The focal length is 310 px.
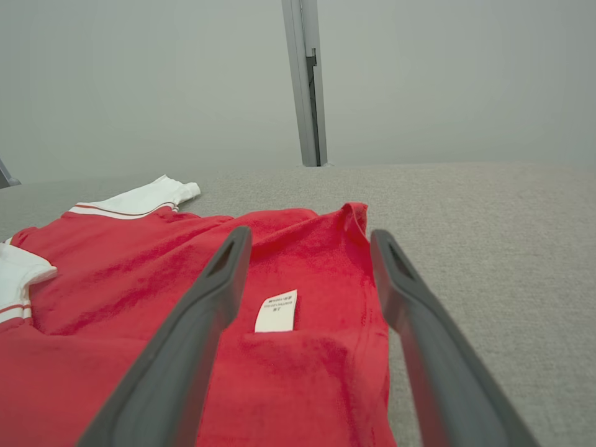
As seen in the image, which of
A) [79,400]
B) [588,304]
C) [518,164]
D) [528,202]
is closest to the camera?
[79,400]

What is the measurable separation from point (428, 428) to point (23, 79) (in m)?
1.116

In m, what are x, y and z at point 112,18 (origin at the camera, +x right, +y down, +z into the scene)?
(-0.405, -0.448, 0.659)

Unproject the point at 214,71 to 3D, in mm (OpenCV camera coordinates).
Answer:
(-186, -340, 679)

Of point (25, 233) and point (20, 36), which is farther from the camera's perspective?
point (20, 36)

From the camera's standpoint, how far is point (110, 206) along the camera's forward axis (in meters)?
0.383

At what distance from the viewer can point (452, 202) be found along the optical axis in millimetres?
319

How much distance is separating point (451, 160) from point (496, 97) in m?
0.154

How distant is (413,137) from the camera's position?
676 mm

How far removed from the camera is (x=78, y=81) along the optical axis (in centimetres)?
75.7

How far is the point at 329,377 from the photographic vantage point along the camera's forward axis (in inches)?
6.20

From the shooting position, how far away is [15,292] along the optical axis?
0.245 metres

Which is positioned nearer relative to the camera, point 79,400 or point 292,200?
point 79,400

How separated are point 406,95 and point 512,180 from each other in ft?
1.174

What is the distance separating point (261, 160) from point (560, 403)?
72.0 centimetres

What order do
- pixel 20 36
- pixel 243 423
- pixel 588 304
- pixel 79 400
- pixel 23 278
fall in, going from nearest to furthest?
pixel 243 423 < pixel 79 400 < pixel 588 304 < pixel 23 278 < pixel 20 36

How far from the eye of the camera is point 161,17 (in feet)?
2.096

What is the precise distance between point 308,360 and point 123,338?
5.21 inches

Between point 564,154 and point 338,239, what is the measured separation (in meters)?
0.693

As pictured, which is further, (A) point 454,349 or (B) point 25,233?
(B) point 25,233

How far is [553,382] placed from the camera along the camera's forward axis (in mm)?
161

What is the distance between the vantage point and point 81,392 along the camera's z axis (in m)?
0.178

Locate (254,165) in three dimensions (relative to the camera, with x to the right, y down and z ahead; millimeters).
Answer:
(-111, -152, 792)
